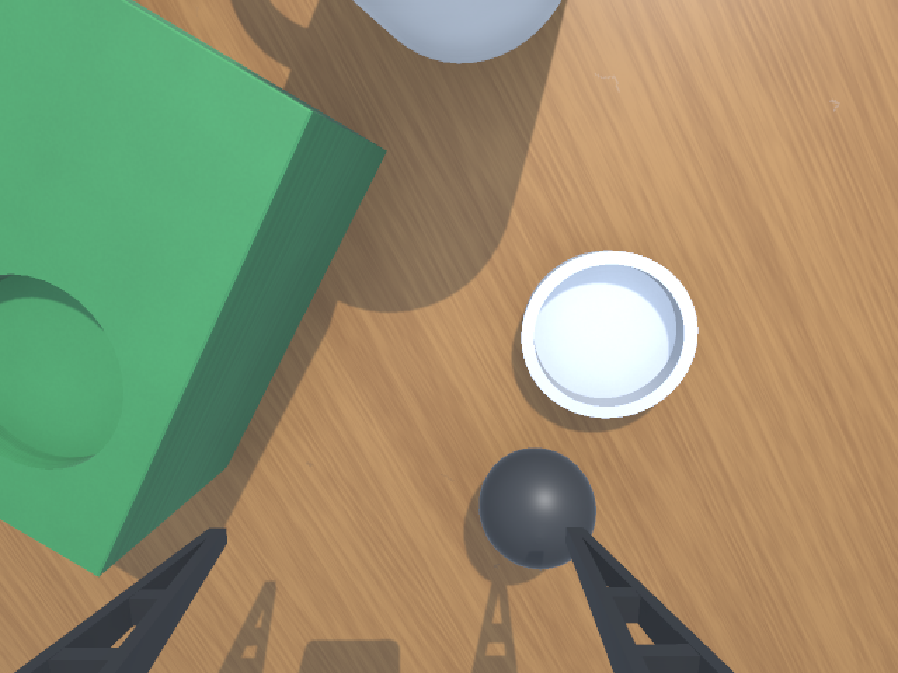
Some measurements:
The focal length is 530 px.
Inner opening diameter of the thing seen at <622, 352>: 5 cm
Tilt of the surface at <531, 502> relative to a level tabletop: 35°
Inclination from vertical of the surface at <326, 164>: 0°
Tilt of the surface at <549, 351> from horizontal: 0°
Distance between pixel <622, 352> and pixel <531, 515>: 6 cm
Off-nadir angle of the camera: 14°
